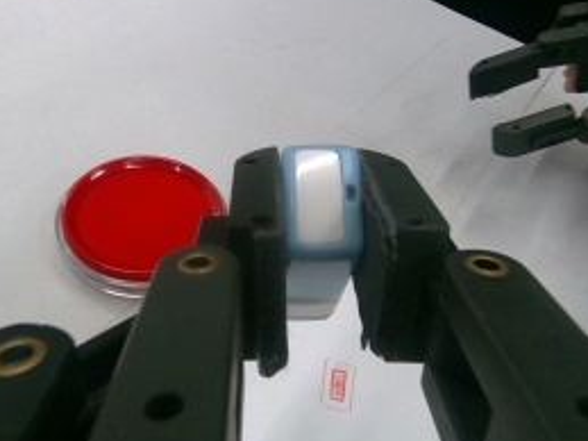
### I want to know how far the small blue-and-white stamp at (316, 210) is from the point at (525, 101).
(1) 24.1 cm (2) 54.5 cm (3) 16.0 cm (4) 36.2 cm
4

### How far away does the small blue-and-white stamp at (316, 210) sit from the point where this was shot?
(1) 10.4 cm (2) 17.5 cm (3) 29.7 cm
1

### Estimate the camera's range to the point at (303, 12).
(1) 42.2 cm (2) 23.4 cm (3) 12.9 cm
1

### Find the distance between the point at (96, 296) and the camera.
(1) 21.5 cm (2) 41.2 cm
1

